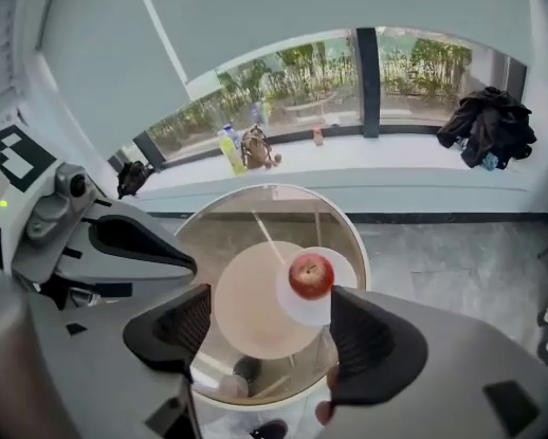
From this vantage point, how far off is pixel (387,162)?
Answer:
59.4 centimeters.
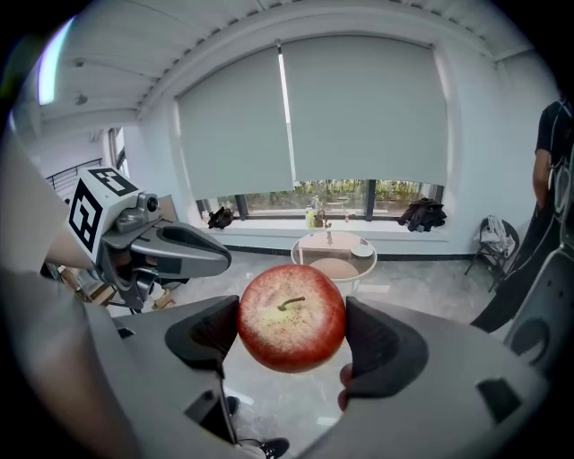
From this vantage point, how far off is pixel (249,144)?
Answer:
151.8 centimeters.
